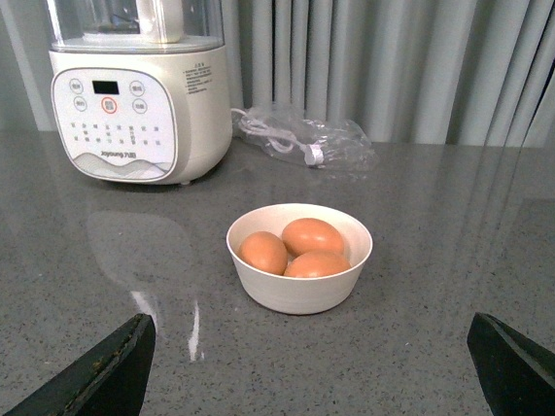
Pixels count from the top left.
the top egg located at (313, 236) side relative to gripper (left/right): right
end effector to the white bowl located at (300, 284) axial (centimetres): 14.8
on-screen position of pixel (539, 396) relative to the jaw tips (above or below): below
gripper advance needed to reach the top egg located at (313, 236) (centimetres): 22.1
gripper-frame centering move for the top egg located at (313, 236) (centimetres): right by 2.7 / down by 10.0
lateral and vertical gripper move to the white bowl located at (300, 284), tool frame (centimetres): right by 1.1 / down by 9.8
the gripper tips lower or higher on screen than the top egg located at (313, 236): lower
